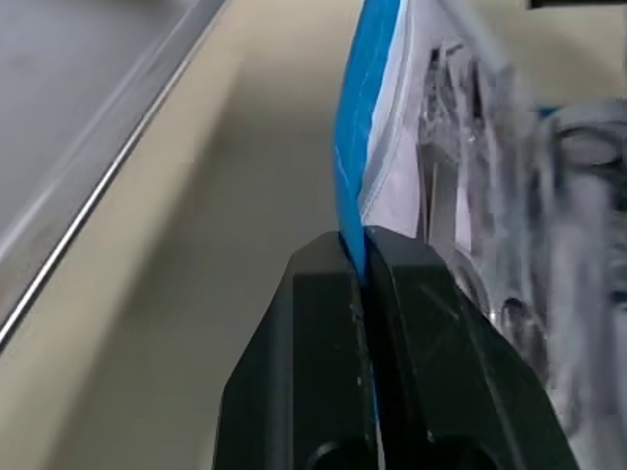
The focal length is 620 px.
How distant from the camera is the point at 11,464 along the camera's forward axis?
0.126 m

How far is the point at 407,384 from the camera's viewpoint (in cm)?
6.5

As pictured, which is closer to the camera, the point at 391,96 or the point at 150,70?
the point at 391,96

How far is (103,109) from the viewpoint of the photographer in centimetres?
20.9

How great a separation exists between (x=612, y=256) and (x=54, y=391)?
153 mm

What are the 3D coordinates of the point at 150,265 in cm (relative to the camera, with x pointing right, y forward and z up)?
(-4.4, 16.5, -0.8)

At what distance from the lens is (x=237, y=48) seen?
0.825ft

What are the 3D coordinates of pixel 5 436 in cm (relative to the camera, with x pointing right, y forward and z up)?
(-6.4, 13.0, -4.2)

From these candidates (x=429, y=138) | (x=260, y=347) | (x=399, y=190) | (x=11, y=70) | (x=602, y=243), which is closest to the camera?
(x=260, y=347)

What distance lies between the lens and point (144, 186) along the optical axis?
0.186 m

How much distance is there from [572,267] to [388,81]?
0.283 feet

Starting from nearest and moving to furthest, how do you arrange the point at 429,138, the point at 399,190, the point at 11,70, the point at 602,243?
the point at 399,190
the point at 429,138
the point at 602,243
the point at 11,70

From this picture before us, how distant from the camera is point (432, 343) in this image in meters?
0.068

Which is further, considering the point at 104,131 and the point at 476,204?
the point at 104,131

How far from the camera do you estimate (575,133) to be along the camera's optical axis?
21.9cm

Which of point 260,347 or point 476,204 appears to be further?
point 476,204

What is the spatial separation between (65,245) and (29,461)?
0.158 ft

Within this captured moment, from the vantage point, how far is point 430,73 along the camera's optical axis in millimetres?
152

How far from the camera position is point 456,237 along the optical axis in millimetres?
143

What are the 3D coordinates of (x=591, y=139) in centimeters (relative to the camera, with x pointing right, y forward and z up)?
(9.7, 21.7, 3.3)

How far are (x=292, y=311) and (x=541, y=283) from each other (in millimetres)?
115

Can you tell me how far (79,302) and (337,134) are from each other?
0.088 meters

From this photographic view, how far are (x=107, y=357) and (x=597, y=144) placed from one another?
0.173m
